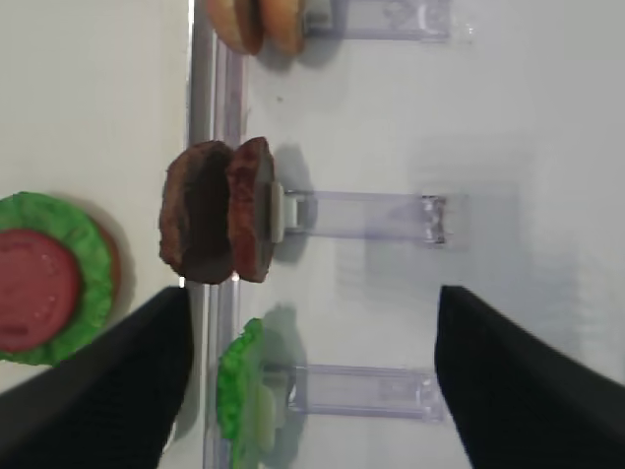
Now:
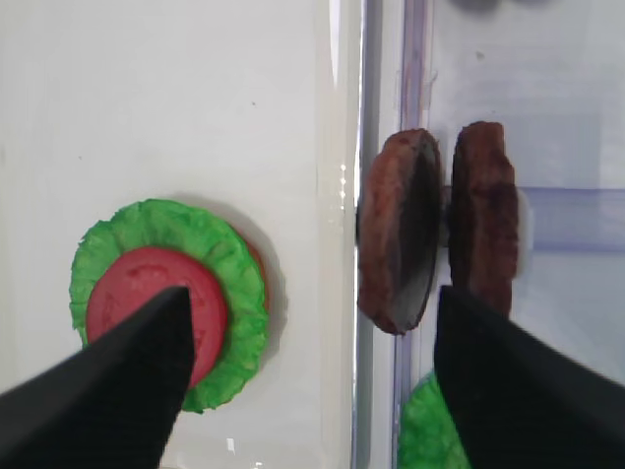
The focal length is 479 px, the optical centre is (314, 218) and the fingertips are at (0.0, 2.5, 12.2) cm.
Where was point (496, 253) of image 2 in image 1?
[238, 212]
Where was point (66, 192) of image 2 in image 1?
out of view
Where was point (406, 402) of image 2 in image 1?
[223, 354]
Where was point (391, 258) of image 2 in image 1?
[178, 220]
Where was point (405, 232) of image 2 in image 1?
[193, 205]
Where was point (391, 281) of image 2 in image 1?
[178, 236]
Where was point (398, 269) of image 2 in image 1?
[186, 229]
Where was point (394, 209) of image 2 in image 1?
[180, 186]
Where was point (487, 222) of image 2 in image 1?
[234, 191]
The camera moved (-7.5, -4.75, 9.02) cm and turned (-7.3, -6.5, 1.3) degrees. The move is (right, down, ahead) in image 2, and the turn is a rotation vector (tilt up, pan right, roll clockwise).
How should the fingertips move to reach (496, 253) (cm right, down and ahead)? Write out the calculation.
In image 1: (238, 212)
Lens distortion: small
Corrected for the turn = (238, 212) rotated by (7.3, 6.5, -1.3) degrees = (292, 152)
Parallax in x = 292 - 496 = -204 px
Pixels from centre = 292 - 314 = -22 px
Depth = (focal length * move right - pixels from centre * move ahead) / parallax = (479 * (-7.5) - (-22) * 9.02) / (-204) = (-3592.5 - (-198.44)) / (-204) = -3394.06 / (-204) = 16.6 cm
Right of the camera = (x - centre x) * depth / focal length = (496 - 314) * 16.6 / 479 = 6.3 cm
Down from the camera = (y - centre y) * depth / focal length = (253 - 218) * 16.6 / 479 = 1.2 cm
Offset = (right, down, depth) - fingertips = (6.3, 1.2, 16.6) - (0.0, 2.5, 12.2) = (6.3, -1.3, 4.4) cm
Would the fingertips close on that exact spot? no
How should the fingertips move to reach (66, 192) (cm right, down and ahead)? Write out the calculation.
In image 1: out of view, so can't triangulate
Depth ~ 29.9 cm
Right of the camera ~ -15.3 cm
Down from the camera ~ -1.6 cm
Offset = (right, down, depth) - fingertips = (-15.3, -1.6, 29.9) - (0.0, 2.5, 12.2) = (-15.3, -4.1, 17.7) cm
Would the fingertips close on that exact spot? no
